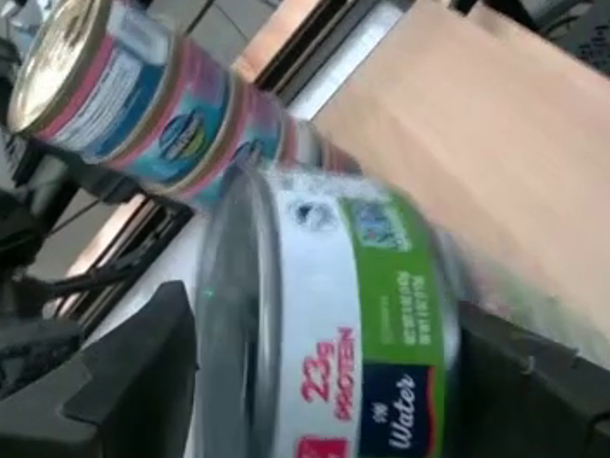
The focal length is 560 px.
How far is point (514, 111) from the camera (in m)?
0.314
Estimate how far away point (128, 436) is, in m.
0.068
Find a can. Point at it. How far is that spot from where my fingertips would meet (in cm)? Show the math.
Where the fingertips would meet: pixel (313, 310), depth ~ 10.9 cm
Can: pixel (90, 78), depth ~ 24.6 cm
Ahead = object depth - fingertip depth = 24.6 - 10.9 = 13.7 cm
Right of the fingertips ~ -8.4 cm
Down from the fingertips ~ -7.8 cm
Total distance = sqrt(ahead**2 + right**2 + down**2) = sqrt(13.7**2 + (-8.4)**2 + (-7.8)**2) = 17.9 cm
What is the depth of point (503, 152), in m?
0.311
